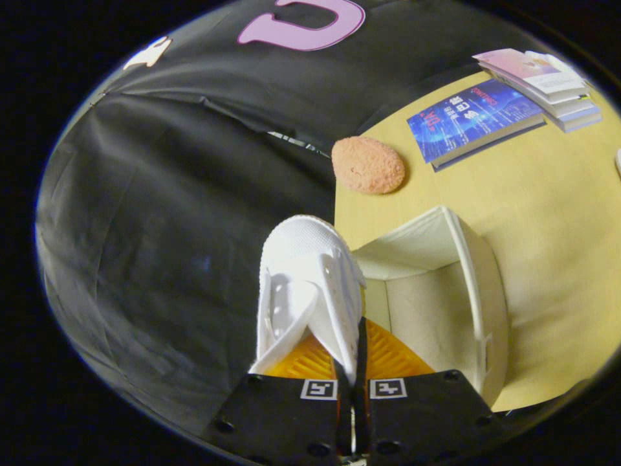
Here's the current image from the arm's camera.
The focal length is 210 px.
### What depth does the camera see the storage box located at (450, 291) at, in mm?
Roughly 228mm from the viewpoint.

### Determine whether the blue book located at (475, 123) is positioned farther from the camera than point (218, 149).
No.

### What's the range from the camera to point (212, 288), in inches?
Close to 18.4in.

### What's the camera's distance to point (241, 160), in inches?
Its depth is about 23.1in.

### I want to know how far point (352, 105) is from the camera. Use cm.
Estimated at 55.2cm.

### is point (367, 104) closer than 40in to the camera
Yes.

